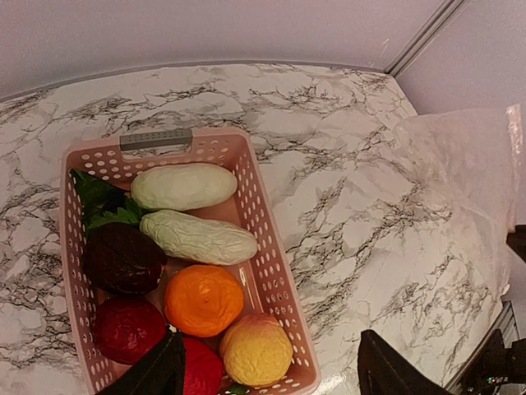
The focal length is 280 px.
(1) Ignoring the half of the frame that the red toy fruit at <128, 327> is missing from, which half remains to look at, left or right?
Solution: Left.
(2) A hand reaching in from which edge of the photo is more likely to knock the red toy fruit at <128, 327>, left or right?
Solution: Left.
